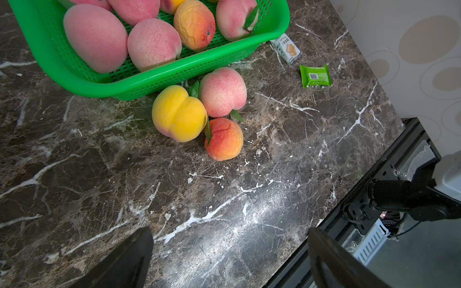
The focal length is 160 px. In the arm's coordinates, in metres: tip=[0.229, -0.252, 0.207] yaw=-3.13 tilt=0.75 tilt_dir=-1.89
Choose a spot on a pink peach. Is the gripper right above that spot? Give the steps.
Pink peach: at (223, 88)
Going straight down, the gripper lands at: (196, 201)
Gap right in the picture ≈ 0.028 m
Gap up in the picture ≈ 0.164 m
Picture right, in the arm's axes = (cos(yaw), sin(yaw)) = (cos(-3.13), sin(-3.13)) = (-1.000, -0.012)
Picture up, in the arm's axes = (-sin(yaw), cos(yaw)) = (0.012, -1.000)
Move = gap right × picture right + gap up × picture up = 0.028 × (-1.000, -0.012) + 0.164 × (0.012, -1.000) = (-0.026, -0.164) m
Goal = tip + move = (0.229, -0.252) + (-0.026, -0.164) = (0.203, -0.416) m
Length of the move = √((-0.026)² + (-0.164)²) = 0.166 m
Lined up (within 0.02 m)? 0.166 ≥ 0.02, so no
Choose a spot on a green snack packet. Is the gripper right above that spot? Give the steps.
Green snack packet: at (314, 75)
Going straight down, the gripper lands at: (196, 201)
Gap right in the picture ≈ 0.272 m
Gap up in the picture ≈ 0.267 m
Picture right, in the arm's axes = (cos(yaw), sin(yaw)) = (cos(-3.13), sin(-3.13)) = (-1.000, -0.012)
Picture up, in the arm's axes = (-sin(yaw), cos(yaw)) = (0.012, -1.000)
Move = gap right × picture right + gap up × picture up = 0.272 × (-1.000, -0.012) + 0.267 × (0.012, -1.000) = (-0.269, -0.270) m
Goal = tip + move = (0.229, -0.252) + (-0.269, -0.270) = (-0.040, -0.522) m
Length of the move = √((-0.269)² + (-0.270)²) = 0.381 m
Lined up (within 0.02 m)? 0.381 ≥ 0.02, so no
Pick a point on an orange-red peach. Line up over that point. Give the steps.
Orange-red peach: at (194, 25)
Going straight down, the gripper lands at: (196, 201)
Gap right in the picture ≈ -0.020 m
Gap up in the picture ≈ 0.268 m
Picture right, in the arm's axes = (cos(yaw), sin(yaw)) = (cos(-3.13), sin(-3.13)) = (-1.000, -0.012)
Picture up, in the arm's axes = (-sin(yaw), cos(yaw)) = (0.012, -1.000)
Move = gap right × picture right + gap up × picture up = -0.020 × (-1.000, -0.012) + 0.268 × (0.012, -1.000) = (0.023, -0.268) m
Goal = tip + move = (0.229, -0.252) + (0.023, -0.268) = (0.252, -0.520) m
Length of the move = √(0.023² + (-0.268)²) = 0.269 m
Lined up to begin with (within 0.02 m)? 0.269 ≥ 0.02, so no
